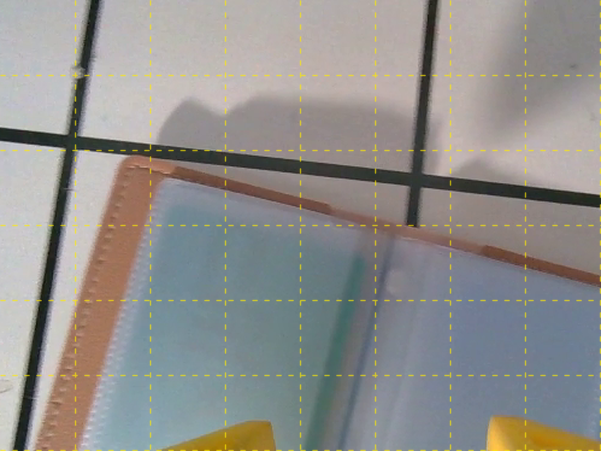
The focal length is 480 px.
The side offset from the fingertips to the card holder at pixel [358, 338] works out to 5 mm left.
